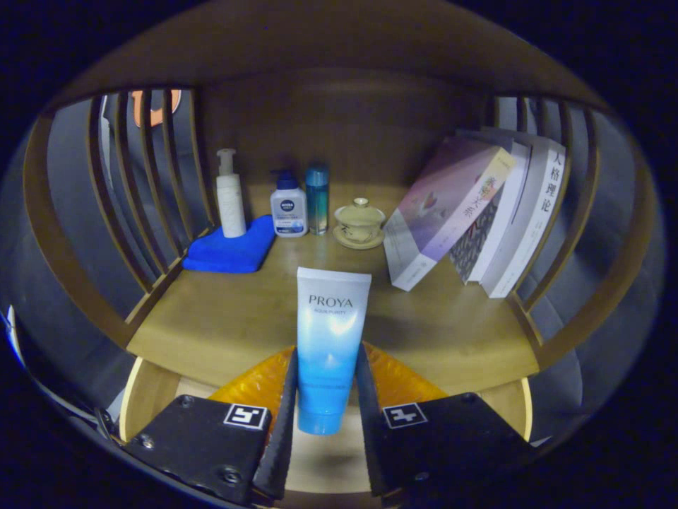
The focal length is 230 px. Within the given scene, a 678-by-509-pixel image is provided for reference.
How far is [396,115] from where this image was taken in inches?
11.69

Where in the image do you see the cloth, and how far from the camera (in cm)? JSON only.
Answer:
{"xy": [233, 251], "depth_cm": 32.6}

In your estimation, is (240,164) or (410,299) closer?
(410,299)

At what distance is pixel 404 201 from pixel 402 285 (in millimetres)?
175

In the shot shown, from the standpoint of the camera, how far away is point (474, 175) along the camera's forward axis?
0.205 m

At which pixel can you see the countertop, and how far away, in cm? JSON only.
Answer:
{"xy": [226, 318], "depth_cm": 24.3}

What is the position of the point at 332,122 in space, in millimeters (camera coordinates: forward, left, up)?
(311, 8, 246)

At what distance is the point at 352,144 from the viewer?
33.7 cm

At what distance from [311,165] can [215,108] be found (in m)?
0.229

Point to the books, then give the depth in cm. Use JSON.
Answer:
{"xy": [475, 209], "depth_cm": 21.6}

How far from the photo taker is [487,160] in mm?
185

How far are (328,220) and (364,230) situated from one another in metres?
0.096

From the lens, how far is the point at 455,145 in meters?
0.268

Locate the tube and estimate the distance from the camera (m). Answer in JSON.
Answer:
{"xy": [329, 346], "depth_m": 0.117}

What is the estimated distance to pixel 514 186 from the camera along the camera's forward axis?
205 mm

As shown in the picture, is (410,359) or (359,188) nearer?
(410,359)

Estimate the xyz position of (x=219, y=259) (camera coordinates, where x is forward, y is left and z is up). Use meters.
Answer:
(0.316, 0.183, -0.008)

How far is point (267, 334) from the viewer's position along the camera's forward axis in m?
0.231

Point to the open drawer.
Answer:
(144, 399)

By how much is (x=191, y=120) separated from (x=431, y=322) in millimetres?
516

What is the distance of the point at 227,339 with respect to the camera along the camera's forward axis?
21.7 centimetres

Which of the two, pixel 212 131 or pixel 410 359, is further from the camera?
pixel 212 131
